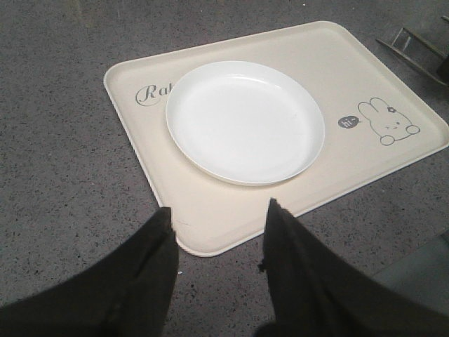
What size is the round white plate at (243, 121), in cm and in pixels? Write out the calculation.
True span ≈ 18.0 cm
Edges: (168, 97), (320, 148)
Apparent span = √((320 − 168)² + (148 − 97)²) = 160 px
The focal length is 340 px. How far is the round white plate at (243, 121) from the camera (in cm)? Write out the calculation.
Distance = focal length × true span / apparent span = 340 × 18.0 / 160 = 38.2 cm
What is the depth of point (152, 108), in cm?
40.2
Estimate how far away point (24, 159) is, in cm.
34.3
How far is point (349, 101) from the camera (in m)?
0.452
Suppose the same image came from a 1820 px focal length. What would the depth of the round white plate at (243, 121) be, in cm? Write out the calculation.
Distance = focal length × true span / apparent span = 1820 × 18.0 / 160 = 204.8 cm
